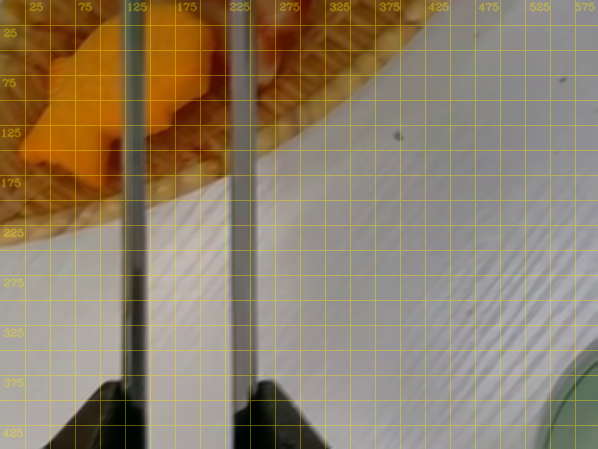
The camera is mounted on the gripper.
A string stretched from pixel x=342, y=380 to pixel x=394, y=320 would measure 26 mm.
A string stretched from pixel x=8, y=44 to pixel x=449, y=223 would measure 143 mm.
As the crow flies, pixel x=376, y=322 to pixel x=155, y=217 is 81 mm.
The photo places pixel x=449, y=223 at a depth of 250 mm.
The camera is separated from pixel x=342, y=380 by 260 mm.
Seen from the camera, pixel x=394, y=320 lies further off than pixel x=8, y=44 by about 36 mm.
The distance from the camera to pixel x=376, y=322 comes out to 256 mm.
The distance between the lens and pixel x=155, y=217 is 258 mm.
